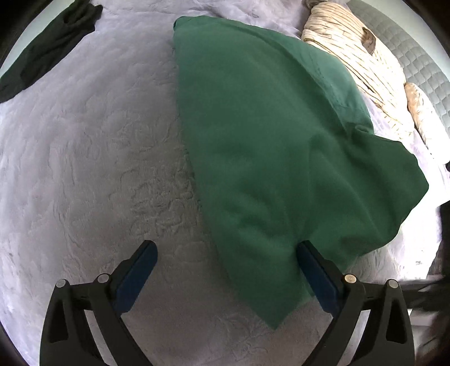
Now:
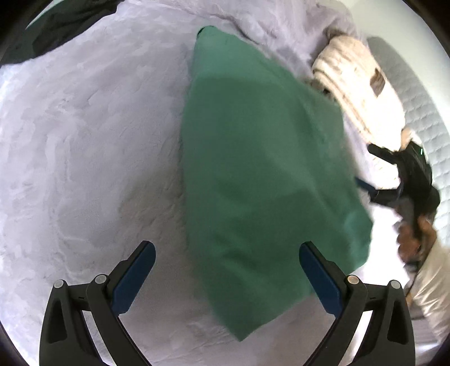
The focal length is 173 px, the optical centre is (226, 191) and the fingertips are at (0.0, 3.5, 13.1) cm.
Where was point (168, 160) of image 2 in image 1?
[176, 142]
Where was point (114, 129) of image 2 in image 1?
[115, 125]
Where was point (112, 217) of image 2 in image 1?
[125, 210]
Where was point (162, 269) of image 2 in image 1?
[187, 254]
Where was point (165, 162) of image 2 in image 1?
[174, 144]
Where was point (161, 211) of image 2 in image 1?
[177, 194]
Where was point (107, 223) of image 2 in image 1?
[120, 217]
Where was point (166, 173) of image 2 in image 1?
[177, 155]
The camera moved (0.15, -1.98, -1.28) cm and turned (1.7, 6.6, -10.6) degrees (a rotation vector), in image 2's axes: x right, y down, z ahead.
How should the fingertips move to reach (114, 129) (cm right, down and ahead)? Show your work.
Match in image 1: (115, 125)
Lens distortion: too large to triangulate
Estimated depth ≈ 13.4 cm
Right of the camera ≈ -10.9 cm
Down from the camera ≈ -6.0 cm
From the fingertips = (right, down, depth) − fingertips = (-10.9, -6.0, 13.4) − (0.0, 3.5, 13.1) = (-10.9, -9.5, 0.3) cm
Is that point where the fingertips would close? no
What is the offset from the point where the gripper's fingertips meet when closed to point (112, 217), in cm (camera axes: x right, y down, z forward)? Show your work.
Match in image 1: (125, 210)
Lens distortion: too large to triangulate
Estimated depth ≈ 12.1 cm
Right of the camera ≈ -9.5 cm
Down from the camera ≈ 2.2 cm
From the fingertips = (right, down, depth) − fingertips = (-9.5, 2.2, 12.1) − (0.0, 3.5, 13.1) = (-9.5, -1.3, -1.0) cm
Is that point where the fingertips would close? no
